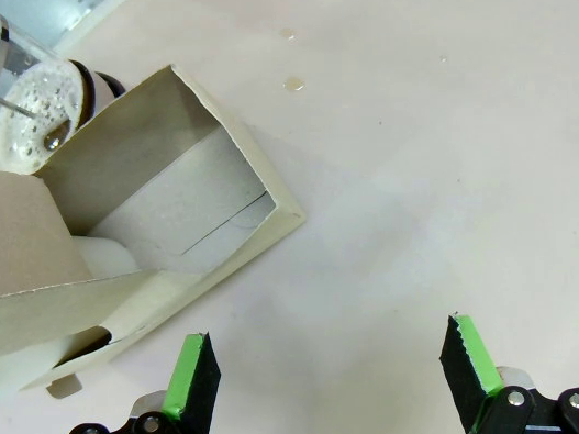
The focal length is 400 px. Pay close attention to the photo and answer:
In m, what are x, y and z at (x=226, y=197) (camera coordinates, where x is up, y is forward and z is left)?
(0.013, 0.253, 0.040)

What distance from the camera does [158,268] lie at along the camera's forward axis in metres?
0.256

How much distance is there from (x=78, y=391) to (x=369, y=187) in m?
0.263

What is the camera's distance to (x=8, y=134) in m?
0.190

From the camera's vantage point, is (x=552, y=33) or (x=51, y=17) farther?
(x=51, y=17)

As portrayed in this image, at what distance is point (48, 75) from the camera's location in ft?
0.615

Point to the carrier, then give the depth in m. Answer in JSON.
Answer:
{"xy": [142, 242], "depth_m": 0.261}

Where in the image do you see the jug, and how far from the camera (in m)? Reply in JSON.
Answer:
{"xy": [21, 99], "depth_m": 0.180}

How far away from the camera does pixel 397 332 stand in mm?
225

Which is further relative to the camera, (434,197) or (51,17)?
(51,17)

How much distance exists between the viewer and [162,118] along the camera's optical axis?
7.99 inches

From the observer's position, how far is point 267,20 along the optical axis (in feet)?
0.861

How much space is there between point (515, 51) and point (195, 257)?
0.260m

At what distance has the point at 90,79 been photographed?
0.211 metres

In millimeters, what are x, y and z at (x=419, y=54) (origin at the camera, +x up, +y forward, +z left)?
(109, 240, -85)

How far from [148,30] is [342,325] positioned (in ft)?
0.861

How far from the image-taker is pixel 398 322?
225 mm

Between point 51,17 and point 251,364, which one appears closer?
point 251,364

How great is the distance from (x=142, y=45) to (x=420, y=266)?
25.9cm
